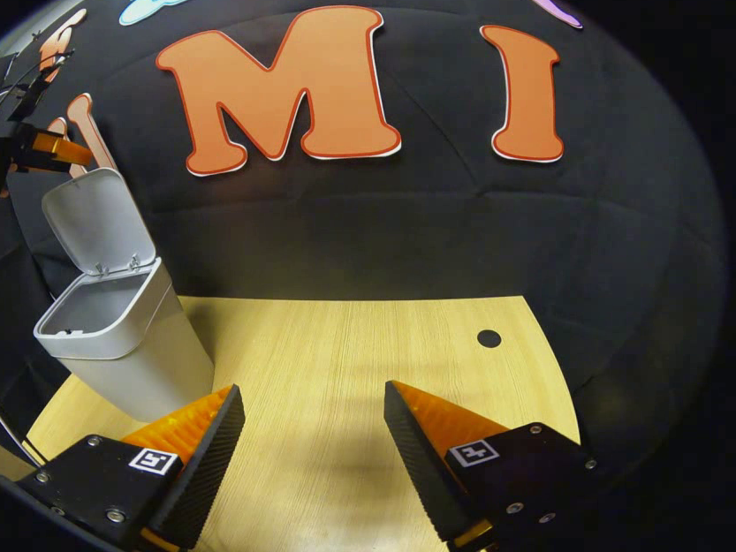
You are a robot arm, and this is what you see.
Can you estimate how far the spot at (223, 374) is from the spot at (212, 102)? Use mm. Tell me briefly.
Looks like 581mm.
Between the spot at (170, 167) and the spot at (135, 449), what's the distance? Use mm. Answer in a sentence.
They're about 512mm apart.
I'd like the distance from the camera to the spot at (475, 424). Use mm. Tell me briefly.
100mm.
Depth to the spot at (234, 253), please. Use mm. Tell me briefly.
546mm.
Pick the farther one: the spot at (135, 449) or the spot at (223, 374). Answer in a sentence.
The spot at (223, 374) is farther.
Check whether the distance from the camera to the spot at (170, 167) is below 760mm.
yes
